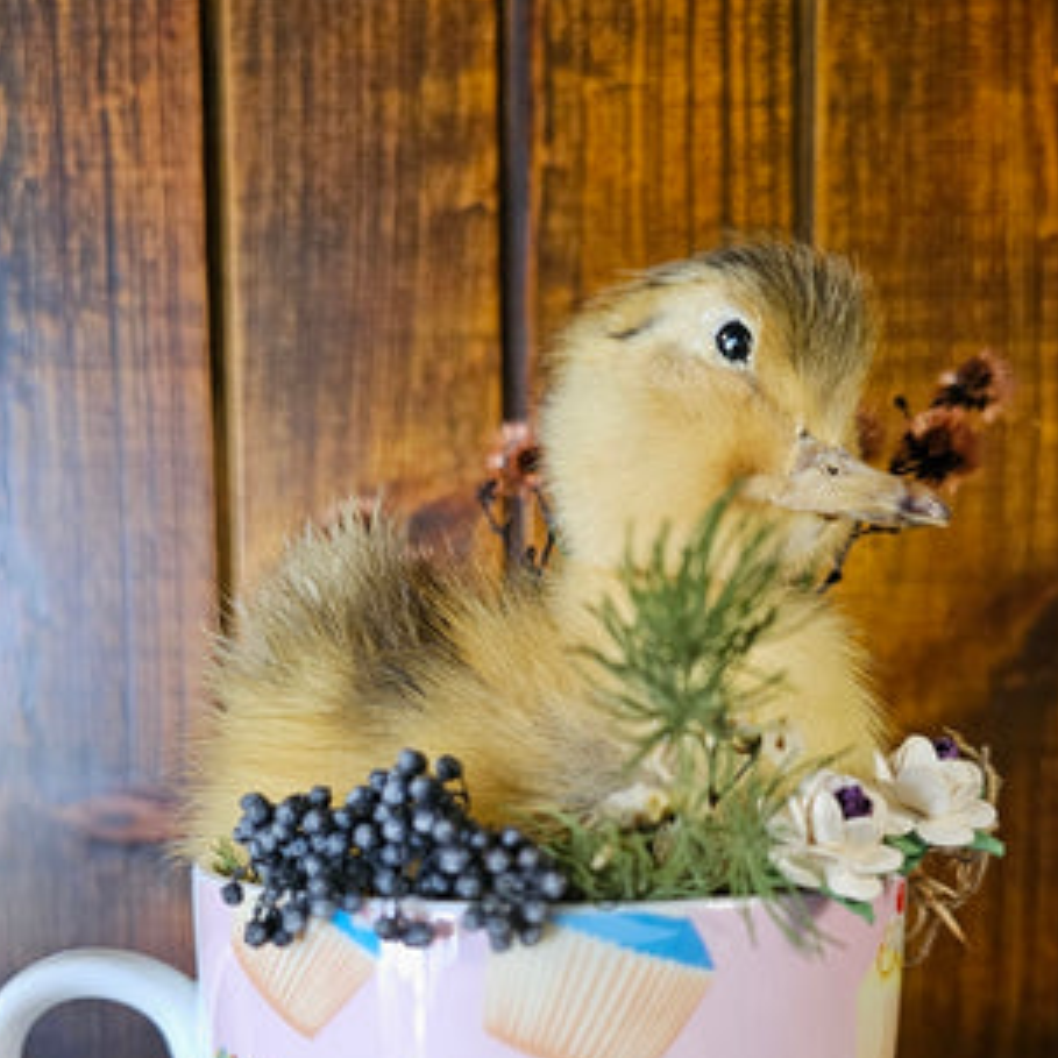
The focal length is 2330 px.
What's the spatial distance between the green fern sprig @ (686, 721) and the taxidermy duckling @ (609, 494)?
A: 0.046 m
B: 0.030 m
A
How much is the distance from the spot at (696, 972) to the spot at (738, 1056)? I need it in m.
0.013 m
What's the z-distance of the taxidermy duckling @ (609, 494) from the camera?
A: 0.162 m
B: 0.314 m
B
